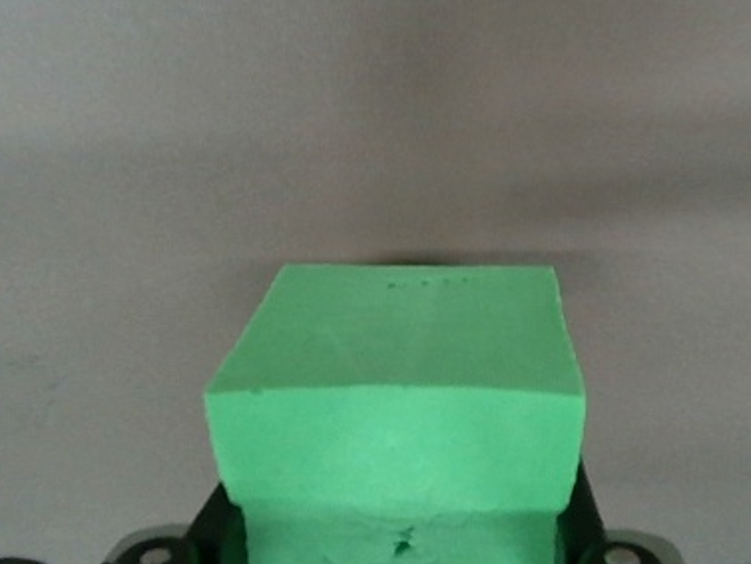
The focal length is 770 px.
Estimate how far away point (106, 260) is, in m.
0.201
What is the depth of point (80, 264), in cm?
20.1
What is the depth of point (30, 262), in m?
0.201
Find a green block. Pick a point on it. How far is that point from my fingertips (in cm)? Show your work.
Where the fingertips would meet: pixel (408, 515), depth ≈ 16.4 cm
Green block: pixel (395, 409), depth ≈ 12.1 cm
Ahead = object depth - fingertip depth = 12.1 - 16.4 = -4.3 cm
Right of the fingertips ≈ 0.1 cm
Down from the fingertips ≈ -3.3 cm
Distance = √(ahead² + right² + down²) = √((-4.3)² + 0.1² + (-3.3)²) = 5.4 cm
